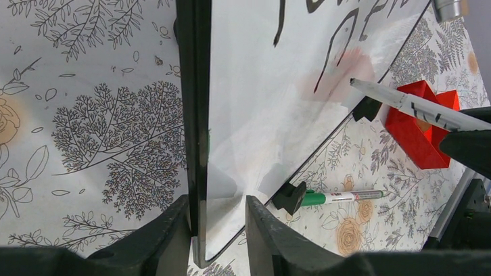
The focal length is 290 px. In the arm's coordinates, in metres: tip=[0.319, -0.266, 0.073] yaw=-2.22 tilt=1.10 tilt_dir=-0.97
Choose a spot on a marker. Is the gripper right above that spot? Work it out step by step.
Marker: at (447, 118)
Going straight down, the gripper lands at: (218, 202)
Error right in the picture: about 0.093 m
Error up in the picture: about 0.042 m
Picture right, in the arm's axes = (cos(yaw), sin(yaw)) = (cos(-2.22), sin(-2.22)) = (-0.605, -0.797)
Picture up, in the arm's axes = (-sin(yaw), cos(yaw)) = (0.797, -0.605)
Move = error right * picture right + error up * picture up = 0.093 * (-0.605, -0.797) + 0.042 * (0.797, -0.605) = (-0.023, -0.100) m
Goal = tip + move = (0.319, -0.266) + (-0.023, -0.100) = (0.296, -0.366) m
Length of the move = sqrt((-0.023)^2 + (-0.100)^2) = 0.103 m
Lined up (within 0.02 m)? 0.103 >= 0.02, so no
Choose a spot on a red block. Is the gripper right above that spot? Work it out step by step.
Red block: at (418, 136)
Going straight down, the gripper lands at: (218, 202)
Error right in the picture: about 0.294 m
Error up in the picture: about 0.079 m
Picture right, in the arm's axes = (cos(yaw), sin(yaw)) = (cos(-2.22), sin(-2.22)) = (-0.605, -0.797)
Picture up, in the arm's axes = (-sin(yaw), cos(yaw)) = (0.797, -0.605)
Move = error right * picture right + error up * picture up = 0.294 * (-0.605, -0.797) + 0.079 * (0.797, -0.605) = (-0.115, -0.282) m
Goal = tip + move = (0.319, -0.266) + (-0.115, -0.282) = (0.204, -0.548) m
Length of the move = sqrt((-0.115)^2 + (-0.282)^2) = 0.305 m
Lined up (within 0.02 m)? 0.305 >= 0.02, so no
